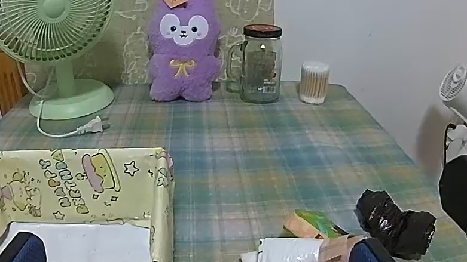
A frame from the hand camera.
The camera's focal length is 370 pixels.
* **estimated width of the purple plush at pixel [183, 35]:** 0.13 m
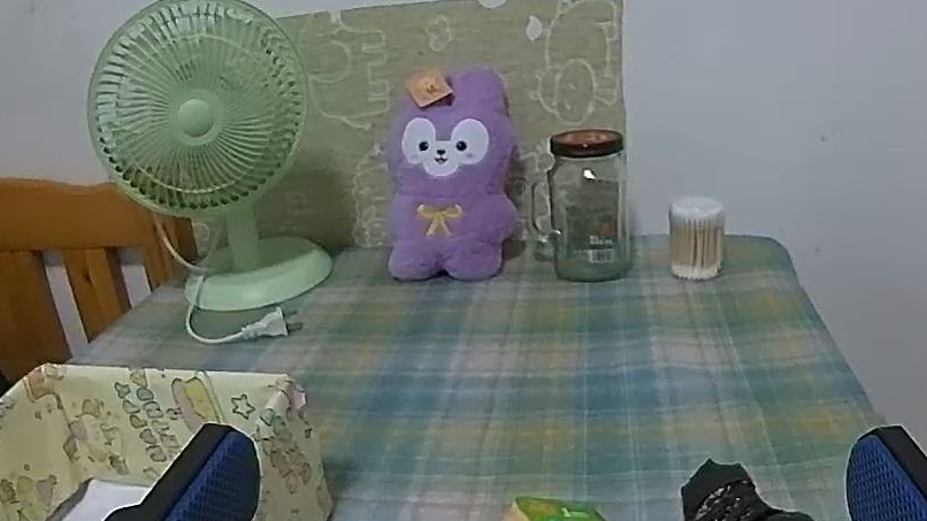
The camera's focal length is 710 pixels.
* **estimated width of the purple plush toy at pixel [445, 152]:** 0.12 m
